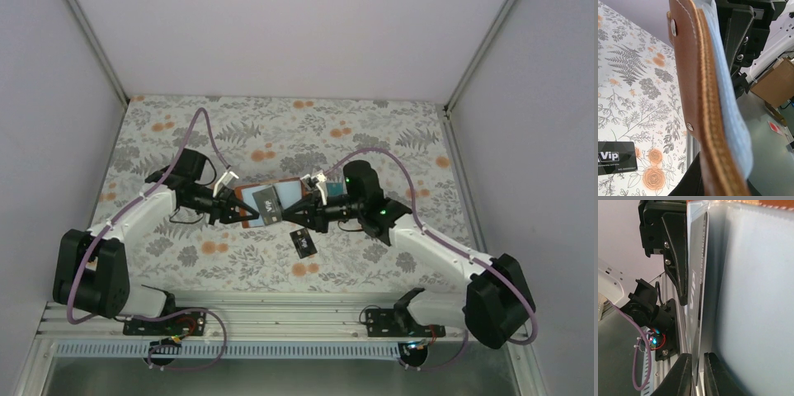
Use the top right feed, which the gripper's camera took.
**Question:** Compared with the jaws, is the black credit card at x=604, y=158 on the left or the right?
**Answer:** left

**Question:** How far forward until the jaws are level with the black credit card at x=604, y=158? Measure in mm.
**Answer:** 127 millimeters

